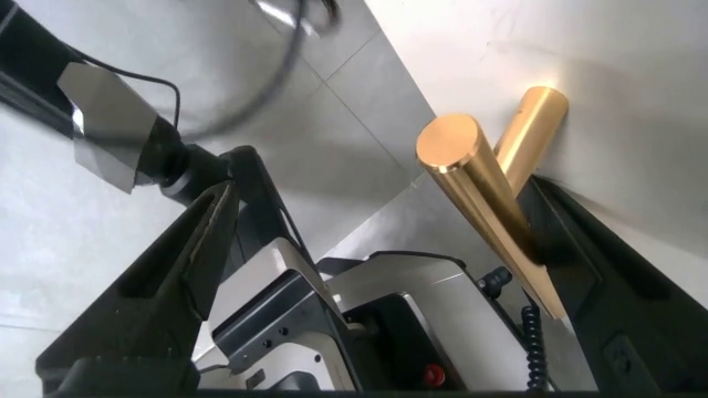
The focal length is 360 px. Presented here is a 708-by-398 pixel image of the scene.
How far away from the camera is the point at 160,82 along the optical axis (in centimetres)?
57.6

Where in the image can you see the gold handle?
(486, 199)

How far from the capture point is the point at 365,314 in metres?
0.61

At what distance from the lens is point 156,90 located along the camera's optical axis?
0.58 metres

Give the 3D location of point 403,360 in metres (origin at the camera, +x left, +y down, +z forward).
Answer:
(-0.077, 0.250, 0.553)

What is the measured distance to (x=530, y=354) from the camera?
1.635 feet

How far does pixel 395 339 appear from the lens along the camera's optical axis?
1.868 ft

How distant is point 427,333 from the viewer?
0.56 metres

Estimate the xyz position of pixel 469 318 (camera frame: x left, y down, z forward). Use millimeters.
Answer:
(-180, 186, 553)

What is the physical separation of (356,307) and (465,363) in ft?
0.63

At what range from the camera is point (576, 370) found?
61.3 centimetres

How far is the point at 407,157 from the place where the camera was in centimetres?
85.8
